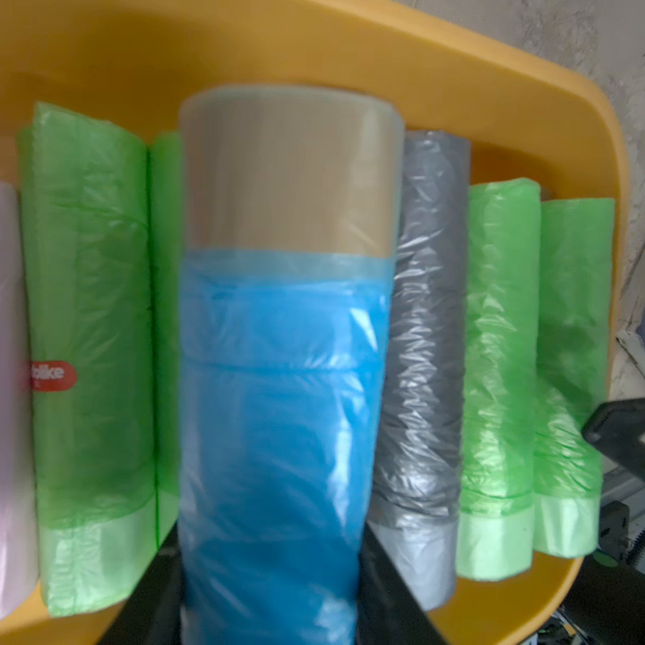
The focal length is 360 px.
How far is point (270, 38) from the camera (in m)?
0.11
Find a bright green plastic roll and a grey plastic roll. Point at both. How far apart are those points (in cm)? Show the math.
Bright green plastic roll: pixel (577, 220), depth ≈ 14.6 cm
Grey plastic roll: pixel (412, 514), depth ≈ 12.1 cm
Gap across the image ≈ 12.5 cm
Depth gap = 14.6 − 12.1 = 2.5 cm
Distance = √(gap across the image² + depth gap²) = √(12.5² + 2.5²) = 12.7 cm
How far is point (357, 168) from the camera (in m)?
0.06
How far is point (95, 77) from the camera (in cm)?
11.9
